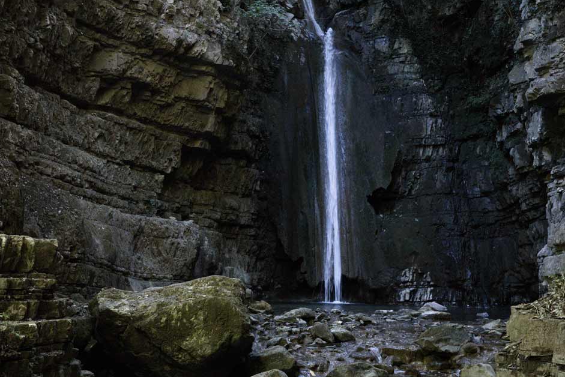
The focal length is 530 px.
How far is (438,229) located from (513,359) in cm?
1824

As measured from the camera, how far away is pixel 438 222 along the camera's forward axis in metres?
22.6

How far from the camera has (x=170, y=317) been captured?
7595mm

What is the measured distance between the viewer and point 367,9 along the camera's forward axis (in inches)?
1006

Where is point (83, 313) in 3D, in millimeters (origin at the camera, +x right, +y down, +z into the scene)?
(-3213, 2012, 8473)

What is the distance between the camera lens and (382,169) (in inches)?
912

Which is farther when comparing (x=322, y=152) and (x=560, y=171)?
(x=322, y=152)

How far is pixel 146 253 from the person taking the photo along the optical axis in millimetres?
15507

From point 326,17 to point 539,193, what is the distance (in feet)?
44.6

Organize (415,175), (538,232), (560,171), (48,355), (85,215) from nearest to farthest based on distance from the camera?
1. (48,355)
2. (85,215)
3. (560,171)
4. (538,232)
5. (415,175)

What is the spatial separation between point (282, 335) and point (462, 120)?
635 inches

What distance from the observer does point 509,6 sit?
65.8 ft

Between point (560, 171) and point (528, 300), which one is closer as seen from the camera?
point (560, 171)

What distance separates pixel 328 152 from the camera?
23.6 metres

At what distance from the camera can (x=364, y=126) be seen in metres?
23.9

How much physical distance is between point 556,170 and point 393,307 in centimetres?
757

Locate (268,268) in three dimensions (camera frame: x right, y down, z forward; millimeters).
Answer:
(-610, 3343, 22159)

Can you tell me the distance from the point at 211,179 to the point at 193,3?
676 cm

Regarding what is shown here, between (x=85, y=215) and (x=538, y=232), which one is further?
(x=538, y=232)

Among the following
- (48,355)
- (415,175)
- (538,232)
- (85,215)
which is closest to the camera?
(48,355)

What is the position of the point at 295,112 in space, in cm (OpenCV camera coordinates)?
(57, -345, 2380)

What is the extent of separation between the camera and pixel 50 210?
12.8m

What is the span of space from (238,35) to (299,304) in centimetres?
1022
